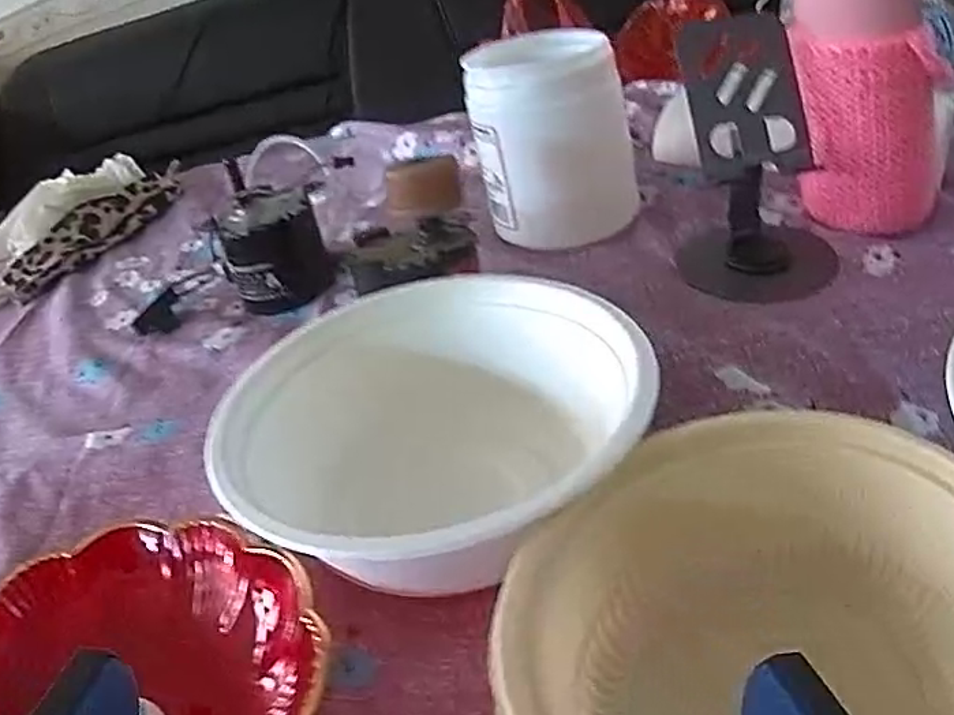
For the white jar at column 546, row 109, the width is 8.2 centimetres.
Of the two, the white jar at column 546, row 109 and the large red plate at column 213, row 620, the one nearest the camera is the large red plate.
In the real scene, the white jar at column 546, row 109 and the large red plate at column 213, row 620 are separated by 29.2 centimetres, point to point.
